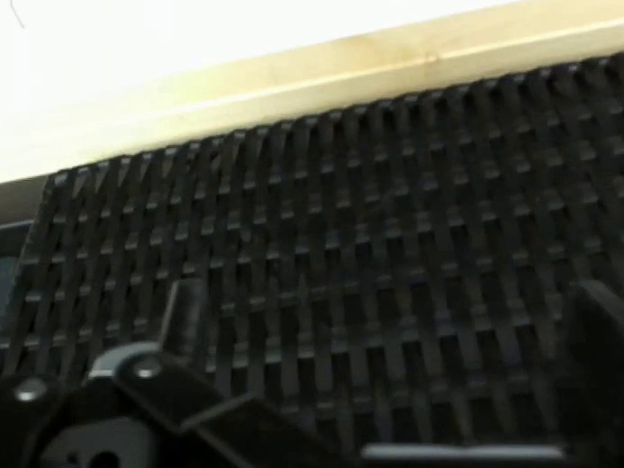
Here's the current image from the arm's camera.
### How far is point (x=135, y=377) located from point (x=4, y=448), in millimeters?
25 millimeters.

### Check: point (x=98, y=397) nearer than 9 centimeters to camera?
No.

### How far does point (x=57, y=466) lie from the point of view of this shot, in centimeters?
10.1 centimeters.

